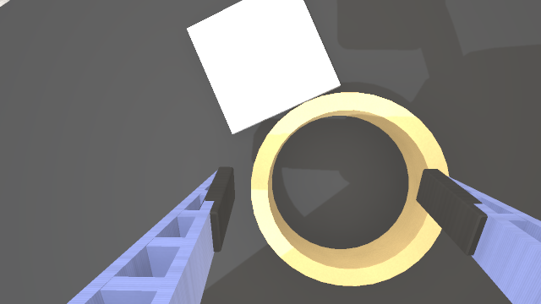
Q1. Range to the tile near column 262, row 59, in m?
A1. 0.15 m, roughly.

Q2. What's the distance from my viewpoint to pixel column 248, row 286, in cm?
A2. Close to 16 cm.

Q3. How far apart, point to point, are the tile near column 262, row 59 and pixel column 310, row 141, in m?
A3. They're about 0.05 m apart.

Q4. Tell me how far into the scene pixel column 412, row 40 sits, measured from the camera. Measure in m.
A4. That's 0.14 m.

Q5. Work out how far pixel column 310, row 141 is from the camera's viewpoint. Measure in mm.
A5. It's 149 mm away.

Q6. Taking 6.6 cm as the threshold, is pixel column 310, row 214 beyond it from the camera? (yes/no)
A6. yes

